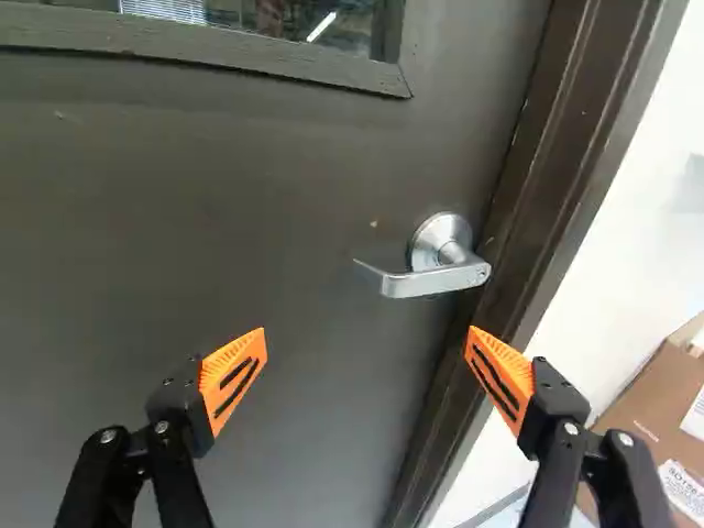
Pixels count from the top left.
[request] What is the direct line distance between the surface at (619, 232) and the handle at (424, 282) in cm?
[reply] 27.3 centimeters
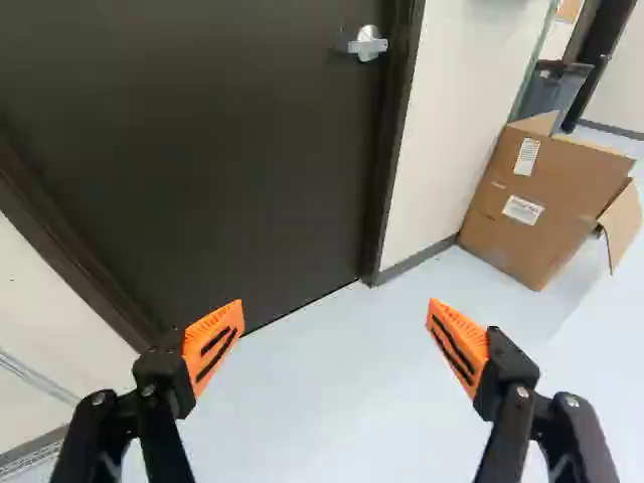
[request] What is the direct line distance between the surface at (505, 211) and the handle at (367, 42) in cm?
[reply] 108.7 centimeters
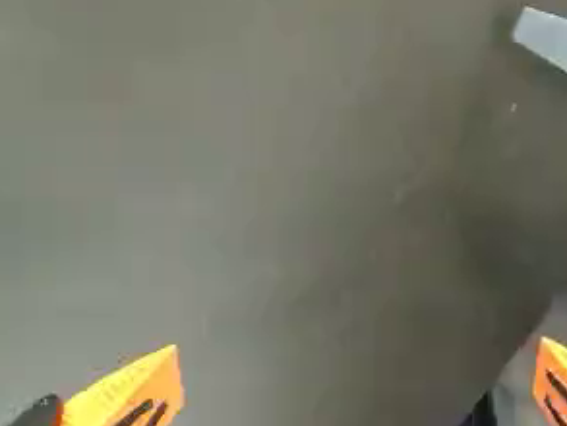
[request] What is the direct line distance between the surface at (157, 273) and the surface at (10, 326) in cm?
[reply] 8.5 centimeters
